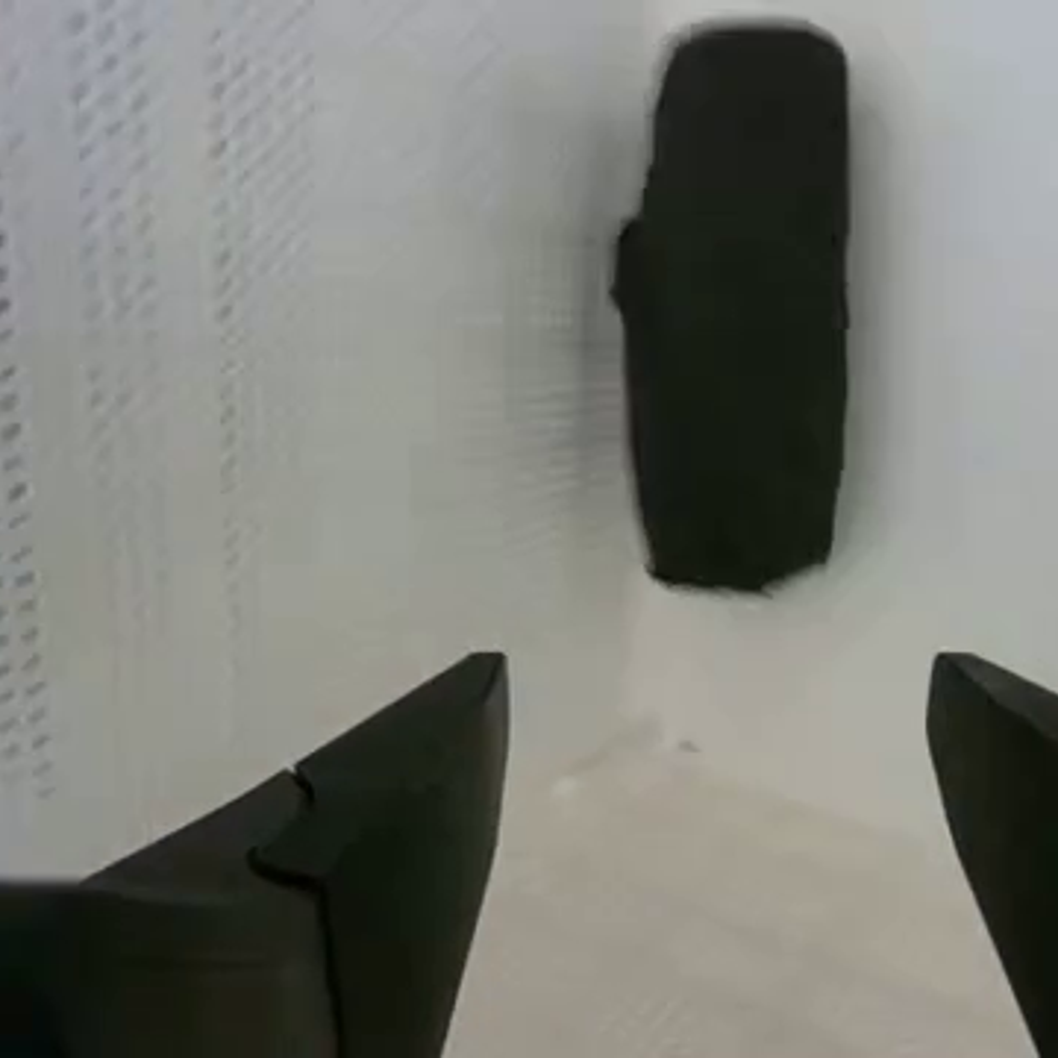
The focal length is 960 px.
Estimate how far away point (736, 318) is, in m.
0.182
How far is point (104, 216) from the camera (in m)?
0.123
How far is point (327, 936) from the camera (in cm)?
6.1
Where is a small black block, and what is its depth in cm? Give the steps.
Pixel: (745, 304)
Endpoints: (618, 308), (847, 308)
Apparent size = 847 - 618 = 229 px
True size ≈ 4.6 cm
Distance from the camera = focal length · true size / apparent size = 960 · 4.6 / 229 = 19.3 cm
